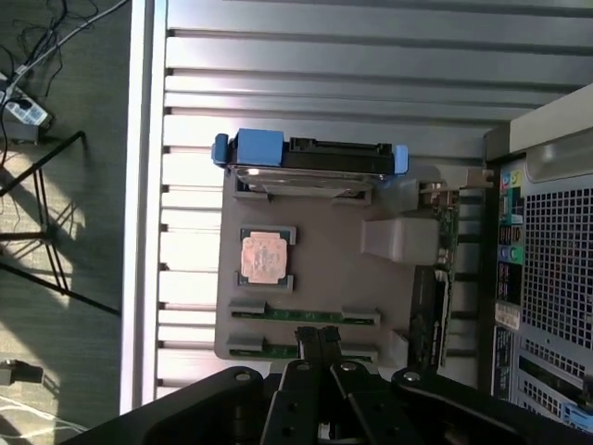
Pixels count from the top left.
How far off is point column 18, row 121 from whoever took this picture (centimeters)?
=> 116.0 cm
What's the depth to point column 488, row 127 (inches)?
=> 14.6 in
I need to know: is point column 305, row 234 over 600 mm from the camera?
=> no
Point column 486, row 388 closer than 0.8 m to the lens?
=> yes
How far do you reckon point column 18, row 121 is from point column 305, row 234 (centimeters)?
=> 125.1 cm
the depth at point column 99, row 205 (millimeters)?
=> 1185 mm
